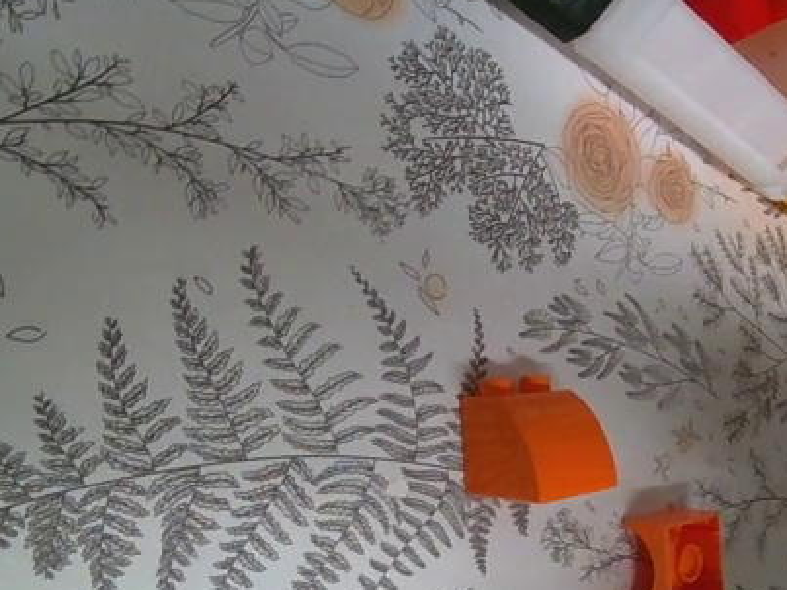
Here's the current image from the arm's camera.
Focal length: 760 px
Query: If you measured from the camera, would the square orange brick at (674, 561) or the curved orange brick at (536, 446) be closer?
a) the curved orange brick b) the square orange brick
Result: a
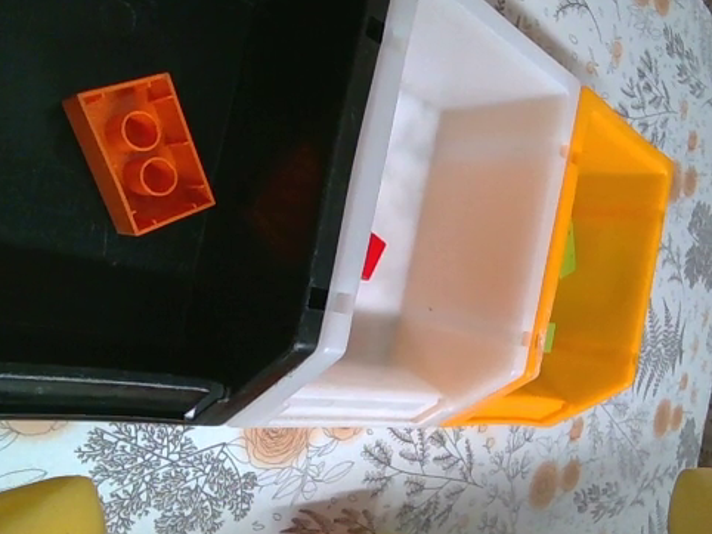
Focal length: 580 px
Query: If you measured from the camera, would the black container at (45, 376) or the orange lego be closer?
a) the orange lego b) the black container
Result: b
